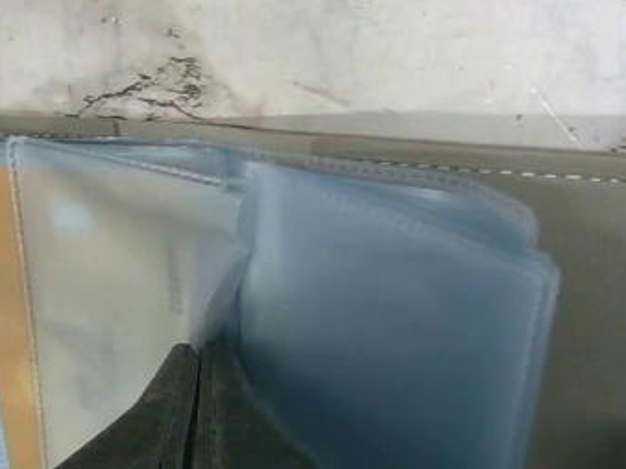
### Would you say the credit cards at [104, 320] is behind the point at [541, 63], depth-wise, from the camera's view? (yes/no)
yes

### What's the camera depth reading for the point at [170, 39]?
The point at [170, 39] sits about 13.3 centimetres away.

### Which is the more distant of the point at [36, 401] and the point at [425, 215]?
The point at [36, 401], I'd say.

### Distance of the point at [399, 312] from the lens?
The camera is 12.2 centimetres from the point at [399, 312].

